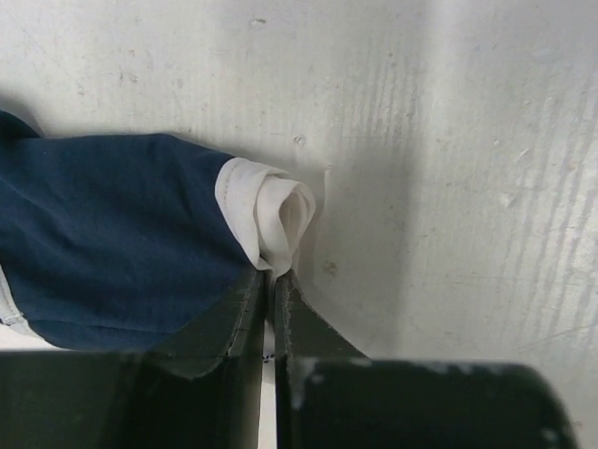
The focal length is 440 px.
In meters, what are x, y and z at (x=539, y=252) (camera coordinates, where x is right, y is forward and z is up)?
(0.068, 0.125, -0.008)

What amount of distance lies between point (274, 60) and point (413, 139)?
49 millimetres

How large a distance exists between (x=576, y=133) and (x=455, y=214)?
3.7 centimetres

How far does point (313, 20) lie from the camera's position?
0.129 meters

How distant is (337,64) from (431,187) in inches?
1.80

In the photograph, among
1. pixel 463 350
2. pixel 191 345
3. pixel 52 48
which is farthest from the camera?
pixel 52 48

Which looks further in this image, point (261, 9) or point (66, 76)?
point (66, 76)

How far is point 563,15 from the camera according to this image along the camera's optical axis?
0.109m

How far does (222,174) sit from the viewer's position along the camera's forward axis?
14.2 cm

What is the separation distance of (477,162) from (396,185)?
2.3cm

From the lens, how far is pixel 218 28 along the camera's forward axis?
0.138 m

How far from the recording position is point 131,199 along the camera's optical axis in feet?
0.500

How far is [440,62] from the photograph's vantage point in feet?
0.395

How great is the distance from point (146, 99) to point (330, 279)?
9.1 cm

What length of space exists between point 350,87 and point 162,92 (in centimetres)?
6.6

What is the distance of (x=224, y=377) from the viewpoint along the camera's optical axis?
0.201 feet

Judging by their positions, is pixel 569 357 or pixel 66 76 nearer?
pixel 569 357

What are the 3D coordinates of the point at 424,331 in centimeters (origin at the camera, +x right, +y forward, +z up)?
(4.1, 14.3, -3.5)

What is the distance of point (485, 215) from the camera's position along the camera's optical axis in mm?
127

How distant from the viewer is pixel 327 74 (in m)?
0.131

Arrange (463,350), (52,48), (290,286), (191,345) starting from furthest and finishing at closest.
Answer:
(52,48), (463,350), (290,286), (191,345)

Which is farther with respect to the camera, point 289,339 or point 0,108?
point 0,108

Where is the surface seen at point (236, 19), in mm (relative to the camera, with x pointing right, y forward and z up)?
(-20, 136, 64)
